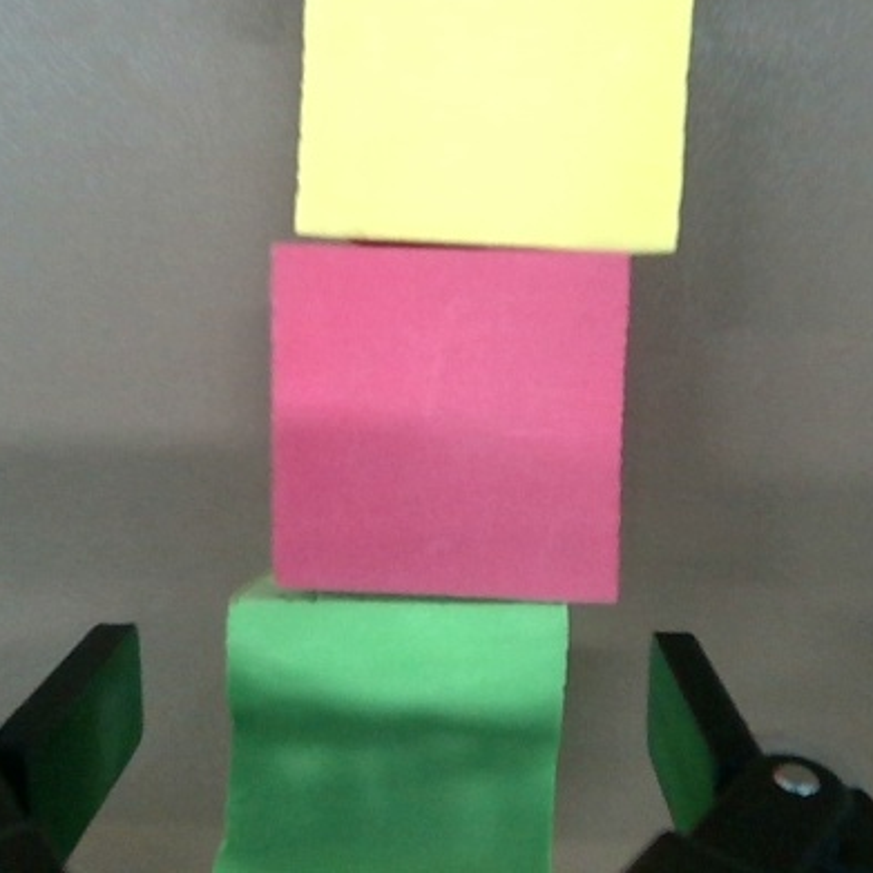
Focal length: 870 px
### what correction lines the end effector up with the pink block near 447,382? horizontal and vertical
Adjust 0.010 m to the right and 0.059 m up.

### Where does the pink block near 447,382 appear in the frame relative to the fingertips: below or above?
The pink block near 447,382 appears above the fingertips in the frame.

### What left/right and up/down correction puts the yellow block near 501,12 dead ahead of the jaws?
0.018 m to the right and 0.114 m up to line up with the yellow block near 501,12.

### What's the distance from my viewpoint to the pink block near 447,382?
Somewhere near 0.136 m.

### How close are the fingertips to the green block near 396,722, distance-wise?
I estimate 0.022 m.

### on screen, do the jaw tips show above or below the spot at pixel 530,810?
In the image, the jaw tips are above the spot at pixel 530,810.

